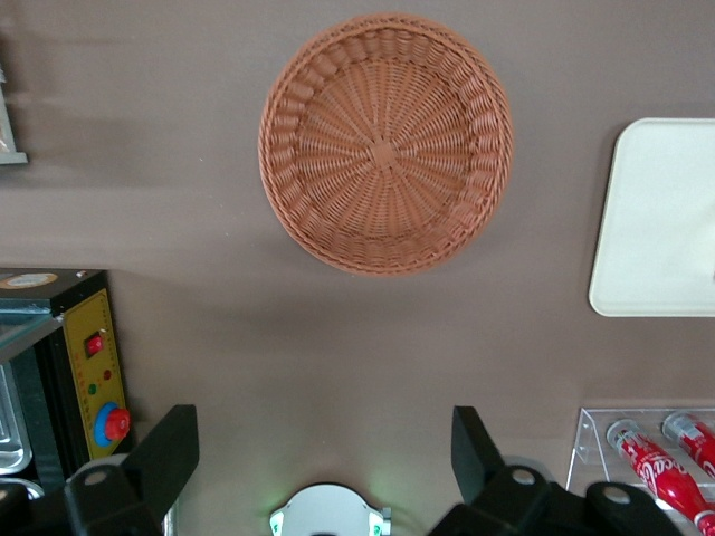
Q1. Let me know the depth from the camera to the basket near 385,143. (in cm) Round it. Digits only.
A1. 54

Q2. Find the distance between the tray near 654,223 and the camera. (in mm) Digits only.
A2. 579

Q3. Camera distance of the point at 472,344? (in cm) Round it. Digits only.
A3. 63

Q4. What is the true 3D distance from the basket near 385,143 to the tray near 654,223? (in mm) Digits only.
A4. 378

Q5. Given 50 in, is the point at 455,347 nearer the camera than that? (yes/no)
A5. Yes

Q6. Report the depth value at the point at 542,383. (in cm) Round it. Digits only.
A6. 65

